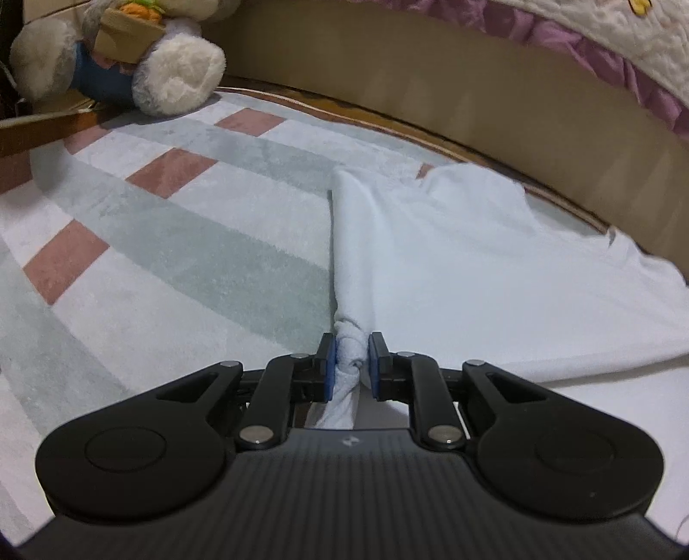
> Straight-line distance, the spot at pixel x=365, y=130 to the spot at pixel x=504, y=205?
Options: 0.567 meters | 0.199 meters | 0.336 meters | 0.957 meters
0.199 meters
> What's the distance to the spot at pixel x=535, y=313 from the camera position?
Options: 0.395 meters | 0.196 meters
0.196 meters
> Please compare the spot at pixel x=83, y=282 and the spot at pixel x=504, y=205 and say which is nearer to the camera.
Options: the spot at pixel x=83, y=282 | the spot at pixel x=504, y=205
the spot at pixel x=83, y=282
> Which is the more distant of the spot at pixel x=365, y=130 and the spot at pixel x=428, y=440?
Options: the spot at pixel x=365, y=130 | the spot at pixel x=428, y=440
the spot at pixel x=365, y=130
> Say whether the spot at pixel x=315, y=68 sits closer to the lens than the spot at pixel x=145, y=302 does.
Options: No | Yes
No
> How far from the spot at pixel x=315, y=68 is the spot at pixel x=428, y=440?
Options: 1.021 meters | 2.069 meters | 0.504 meters
0.504 meters
> Could you work out the distance between the spot at pixel x=83, y=282 and the spot at pixel x=535, y=313?
Options: 0.315 meters | 0.210 meters
0.315 meters
